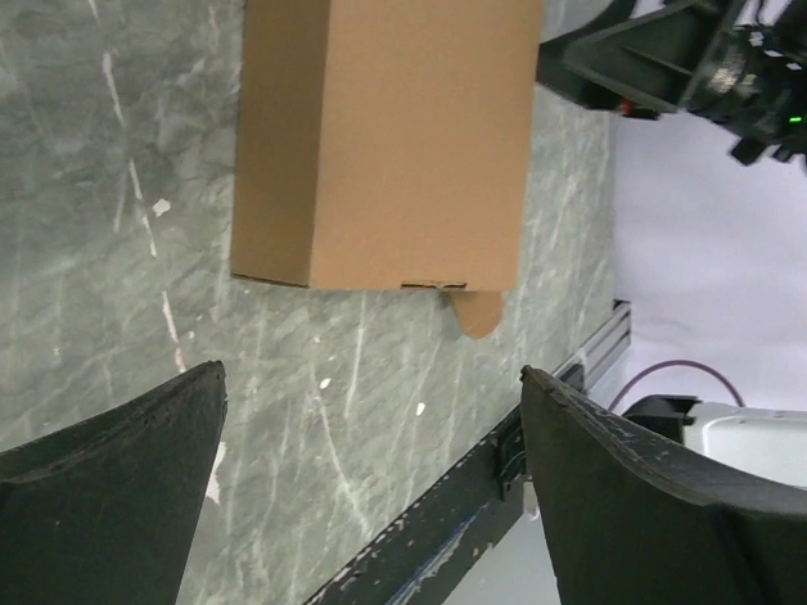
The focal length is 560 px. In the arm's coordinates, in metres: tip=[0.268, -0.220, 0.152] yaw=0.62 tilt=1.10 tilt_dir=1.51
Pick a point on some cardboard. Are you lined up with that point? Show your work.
Cardboard: pixel (386, 82)
Where the gripper would land if lowered vertically: (124, 325)
Offset right in the picture ~ 0.092 m
Offset up in the picture ~ 0.109 m
Picture right, in the arm's axes = (cos(yaw), sin(yaw)) = (cos(0.62), sin(0.62)) = (0.814, 0.581)
Picture up, in the arm's axes = (-sin(yaw), cos(yaw)) = (-0.581, 0.814)
Move = offset right * picture right + offset up * picture up = 0.092 * (0.814, 0.581) + 0.109 * (-0.581, 0.814) = (0.012, 0.142) m
New position = tip + move = (0.268, -0.220) + (0.012, 0.142) = (0.280, -0.078) m
Distance to move = sqrt(0.012**2 + 0.142**2) = 0.143 m
Lined up (within 0.02 m)? 0.143 >= 0.02, so no
